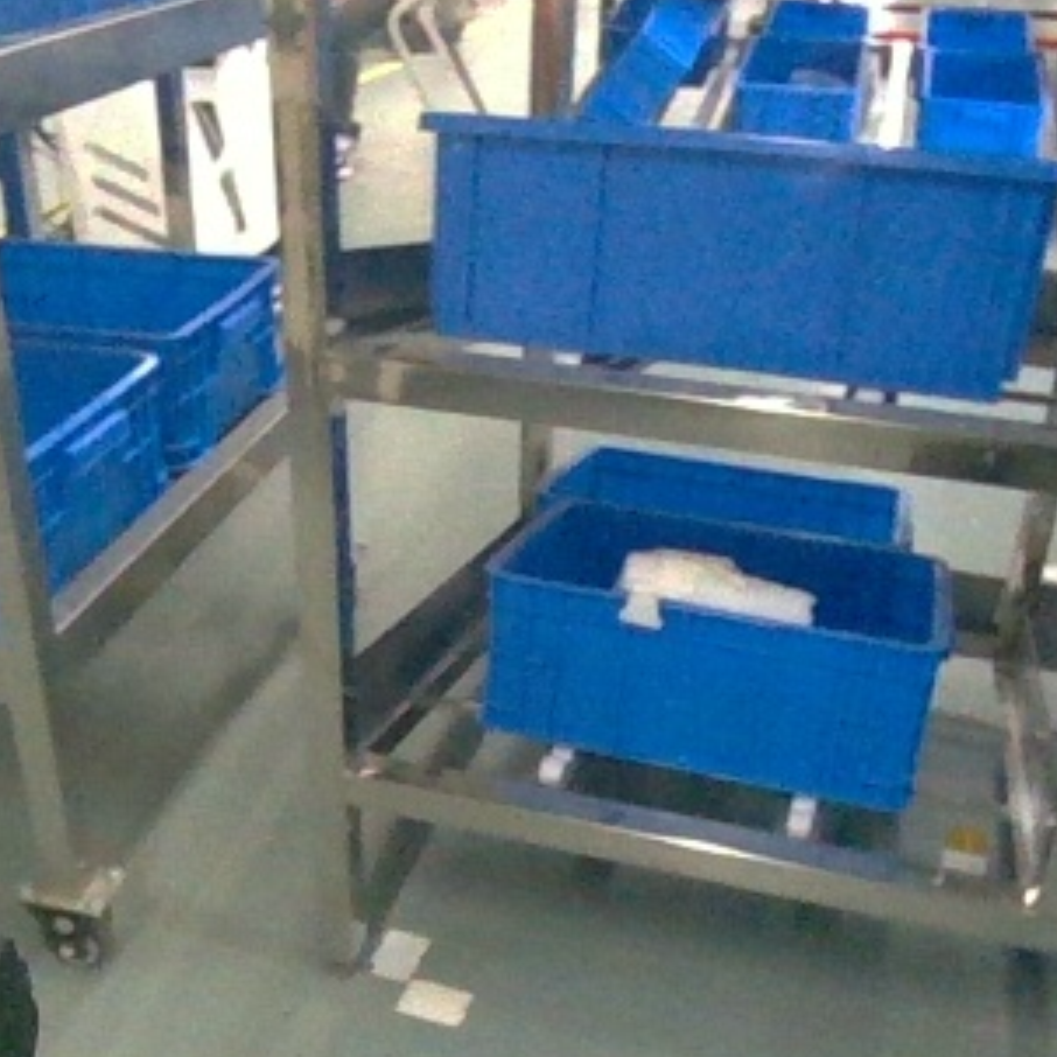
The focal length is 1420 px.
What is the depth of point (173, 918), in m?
1.548
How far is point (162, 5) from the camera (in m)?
1.349
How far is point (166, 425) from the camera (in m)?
1.552
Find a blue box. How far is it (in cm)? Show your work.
Position in the image: (792, 708)
Edge pixels: (495, 606), (932, 688)
Size in the image = √((932 − 495)² + (688 − 606)²) = 445 px
Real size ≈ 39.9 cm
Depth = focal length × real size / size in the image = 1420 × 39.9 / 445 = 127.3 cm
